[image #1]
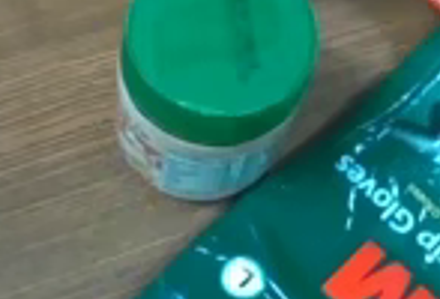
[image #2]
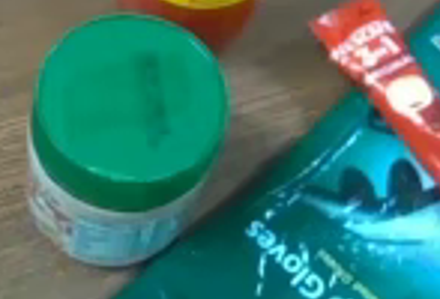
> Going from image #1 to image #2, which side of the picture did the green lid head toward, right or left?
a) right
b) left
b) left
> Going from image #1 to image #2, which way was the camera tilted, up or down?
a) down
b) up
b) up
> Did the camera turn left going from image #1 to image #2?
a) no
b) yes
a) no
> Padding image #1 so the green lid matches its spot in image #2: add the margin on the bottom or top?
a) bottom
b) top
b) top
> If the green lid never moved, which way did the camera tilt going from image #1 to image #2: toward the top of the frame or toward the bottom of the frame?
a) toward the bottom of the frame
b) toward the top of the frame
b) toward the top of the frame
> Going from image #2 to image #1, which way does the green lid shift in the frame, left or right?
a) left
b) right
b) right
